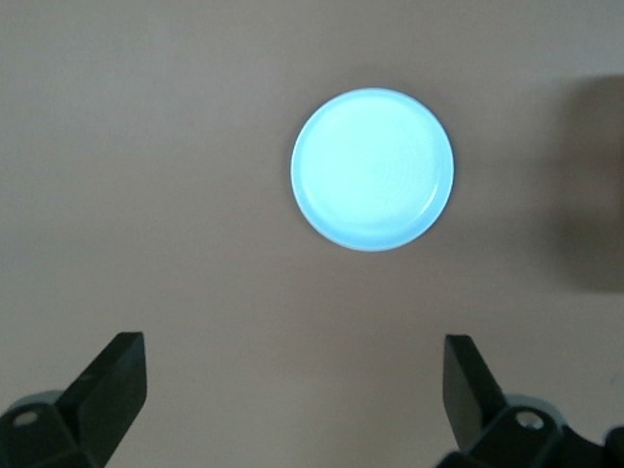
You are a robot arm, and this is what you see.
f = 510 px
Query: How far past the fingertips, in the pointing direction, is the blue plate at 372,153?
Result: Roughly 17.0 inches ahead of the tips.
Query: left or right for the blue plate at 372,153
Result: Easy: right.
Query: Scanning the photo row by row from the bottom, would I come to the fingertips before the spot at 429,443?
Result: No.
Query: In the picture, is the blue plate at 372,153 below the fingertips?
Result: No.
